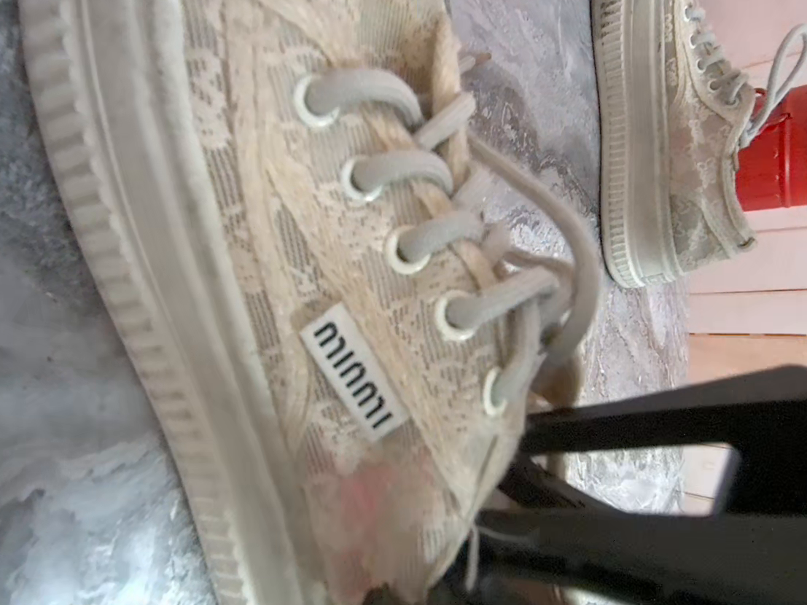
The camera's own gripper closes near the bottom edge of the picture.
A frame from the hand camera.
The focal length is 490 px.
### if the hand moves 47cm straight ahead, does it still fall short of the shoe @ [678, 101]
No.

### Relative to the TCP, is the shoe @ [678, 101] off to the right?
Yes.

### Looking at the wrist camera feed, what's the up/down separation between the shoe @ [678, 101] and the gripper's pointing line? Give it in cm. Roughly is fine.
Up 7cm.

